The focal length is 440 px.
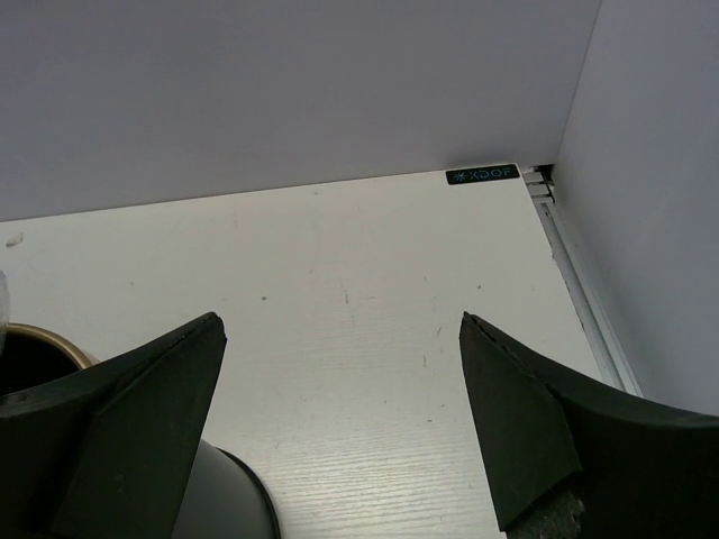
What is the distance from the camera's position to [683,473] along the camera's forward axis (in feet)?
0.170

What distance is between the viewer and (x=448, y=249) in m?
0.603

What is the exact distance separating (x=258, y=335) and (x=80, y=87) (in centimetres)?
40.5

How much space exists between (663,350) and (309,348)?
390 mm

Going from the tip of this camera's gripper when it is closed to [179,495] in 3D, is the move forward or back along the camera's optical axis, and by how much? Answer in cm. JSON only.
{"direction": "back", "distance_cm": 3.6}

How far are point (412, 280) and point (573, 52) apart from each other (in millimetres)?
357

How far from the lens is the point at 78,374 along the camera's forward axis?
0.091 m

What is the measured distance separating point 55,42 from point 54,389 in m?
0.626

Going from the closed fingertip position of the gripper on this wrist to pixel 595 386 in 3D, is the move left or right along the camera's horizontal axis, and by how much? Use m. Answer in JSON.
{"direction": "right", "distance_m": 0.054}

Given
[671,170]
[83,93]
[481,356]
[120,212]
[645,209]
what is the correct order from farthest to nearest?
[120,212]
[83,93]
[645,209]
[671,170]
[481,356]

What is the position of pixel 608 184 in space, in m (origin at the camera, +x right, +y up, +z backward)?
(0.309, 0.114, -0.542)

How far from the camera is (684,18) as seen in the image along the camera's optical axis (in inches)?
15.28

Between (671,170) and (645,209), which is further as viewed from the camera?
(645,209)

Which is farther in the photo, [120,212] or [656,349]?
[120,212]

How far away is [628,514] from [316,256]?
57.3cm

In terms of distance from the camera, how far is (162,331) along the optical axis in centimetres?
57.6

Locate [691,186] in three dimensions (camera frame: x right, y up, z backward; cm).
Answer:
(30.4, 8.2, -39.8)

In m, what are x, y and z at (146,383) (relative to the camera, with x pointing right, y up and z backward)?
(-0.046, -0.023, -0.095)

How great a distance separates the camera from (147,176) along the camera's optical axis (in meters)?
0.692

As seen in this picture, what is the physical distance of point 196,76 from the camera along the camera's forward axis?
1.866ft

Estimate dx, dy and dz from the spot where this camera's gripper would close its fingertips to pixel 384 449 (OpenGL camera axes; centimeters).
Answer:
(3.2, -16.3, -30.4)

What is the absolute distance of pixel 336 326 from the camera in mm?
551

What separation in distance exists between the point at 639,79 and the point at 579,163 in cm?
16.6

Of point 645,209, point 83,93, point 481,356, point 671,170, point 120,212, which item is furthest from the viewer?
point 120,212

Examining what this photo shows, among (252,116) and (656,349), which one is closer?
(656,349)

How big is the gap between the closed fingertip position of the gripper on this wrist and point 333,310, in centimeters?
41.8

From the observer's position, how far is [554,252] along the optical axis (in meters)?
0.591
